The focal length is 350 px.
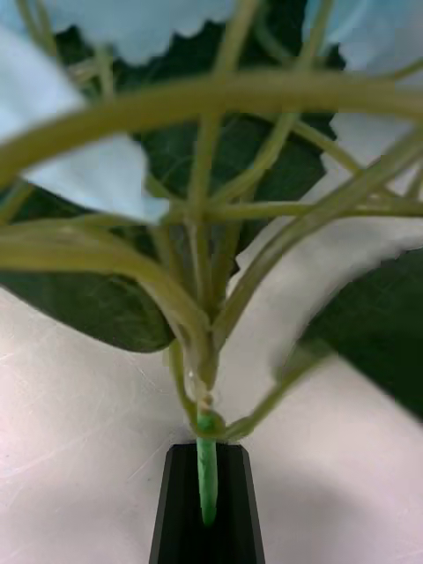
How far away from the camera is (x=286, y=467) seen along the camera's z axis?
104 millimetres

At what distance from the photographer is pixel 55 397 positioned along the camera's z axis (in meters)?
0.092

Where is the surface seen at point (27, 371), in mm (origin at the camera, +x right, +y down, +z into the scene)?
(-47, 23, 89)

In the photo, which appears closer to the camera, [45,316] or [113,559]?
[45,316]

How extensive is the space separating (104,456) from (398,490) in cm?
9.3

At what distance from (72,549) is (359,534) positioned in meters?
0.094

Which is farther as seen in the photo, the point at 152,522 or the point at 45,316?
the point at 152,522

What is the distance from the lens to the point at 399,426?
0.337 ft

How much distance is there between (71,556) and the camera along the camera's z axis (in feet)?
0.359

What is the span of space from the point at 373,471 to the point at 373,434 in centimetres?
1.5

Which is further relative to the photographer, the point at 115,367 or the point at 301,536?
the point at 301,536

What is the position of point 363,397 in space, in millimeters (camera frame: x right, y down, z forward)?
(44, 33, 99)

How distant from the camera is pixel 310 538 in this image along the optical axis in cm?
11.4

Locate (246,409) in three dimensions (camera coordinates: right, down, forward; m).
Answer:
(0.010, 0.036, 0.096)

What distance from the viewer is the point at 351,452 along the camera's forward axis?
0.341 ft

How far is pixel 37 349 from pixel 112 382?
0.069 feet

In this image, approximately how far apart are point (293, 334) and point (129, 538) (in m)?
0.085

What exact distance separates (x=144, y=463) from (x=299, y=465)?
47 millimetres

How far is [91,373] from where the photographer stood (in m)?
0.091

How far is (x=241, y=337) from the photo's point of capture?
9.0cm

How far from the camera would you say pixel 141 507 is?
105 millimetres
